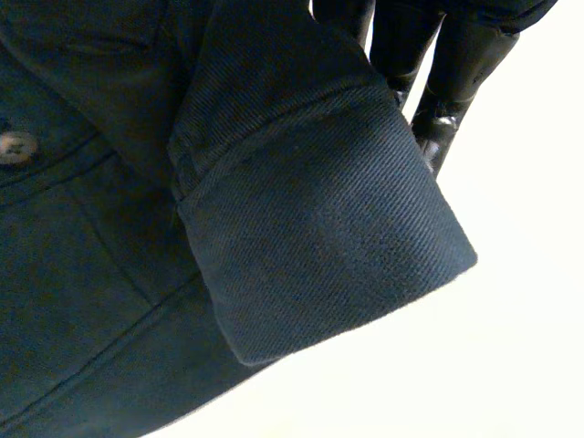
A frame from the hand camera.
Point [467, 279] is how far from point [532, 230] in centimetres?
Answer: about 11.9 centimetres
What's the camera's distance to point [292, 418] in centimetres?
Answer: about 51.2 centimetres
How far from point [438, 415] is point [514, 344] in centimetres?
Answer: about 14.3 centimetres
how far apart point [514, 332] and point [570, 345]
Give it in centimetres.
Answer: about 7.0 centimetres
